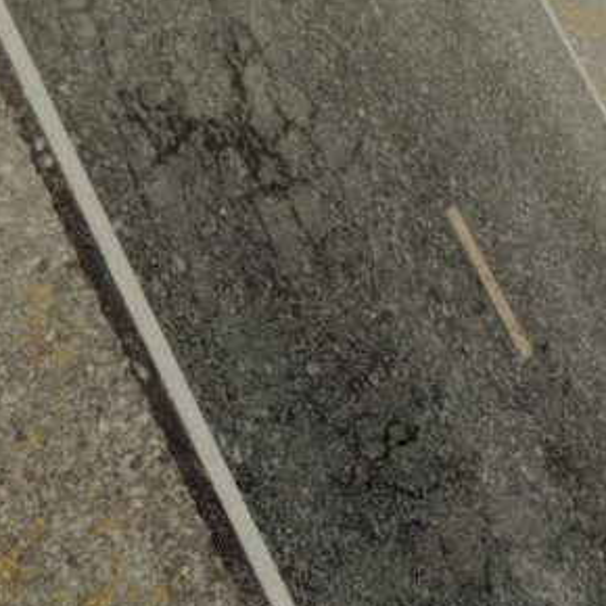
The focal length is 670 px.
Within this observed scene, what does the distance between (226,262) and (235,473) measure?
69.7 inches

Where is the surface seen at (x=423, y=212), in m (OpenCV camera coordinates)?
(1.24, -1.01, 7.29)

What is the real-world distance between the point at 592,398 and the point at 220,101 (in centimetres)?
528

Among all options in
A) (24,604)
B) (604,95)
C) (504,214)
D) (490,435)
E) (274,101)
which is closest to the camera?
(24,604)

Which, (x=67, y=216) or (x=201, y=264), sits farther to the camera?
(x=201, y=264)

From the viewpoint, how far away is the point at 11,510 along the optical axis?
5.06 meters

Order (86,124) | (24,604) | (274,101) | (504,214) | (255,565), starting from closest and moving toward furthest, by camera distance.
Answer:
(24,604)
(86,124)
(255,565)
(274,101)
(504,214)

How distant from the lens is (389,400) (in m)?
6.75

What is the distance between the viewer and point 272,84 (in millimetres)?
6490

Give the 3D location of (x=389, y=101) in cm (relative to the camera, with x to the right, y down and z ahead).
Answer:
(93, -224, 727)

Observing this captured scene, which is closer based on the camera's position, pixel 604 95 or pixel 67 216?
pixel 67 216

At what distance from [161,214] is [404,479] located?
3.31m

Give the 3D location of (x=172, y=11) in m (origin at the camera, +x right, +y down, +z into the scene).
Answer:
(-1.26, -2.83, 6.00)

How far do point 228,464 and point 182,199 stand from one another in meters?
2.29

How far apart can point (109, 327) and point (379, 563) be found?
3.14 metres

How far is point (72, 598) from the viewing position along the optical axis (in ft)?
17.2

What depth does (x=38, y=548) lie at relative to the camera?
514 cm

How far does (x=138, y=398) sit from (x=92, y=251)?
4.17 ft

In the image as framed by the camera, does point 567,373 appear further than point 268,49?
Yes

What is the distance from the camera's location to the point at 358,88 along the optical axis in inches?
278

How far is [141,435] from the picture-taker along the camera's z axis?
222 inches

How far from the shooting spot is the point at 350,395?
653cm

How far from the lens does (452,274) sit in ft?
24.2
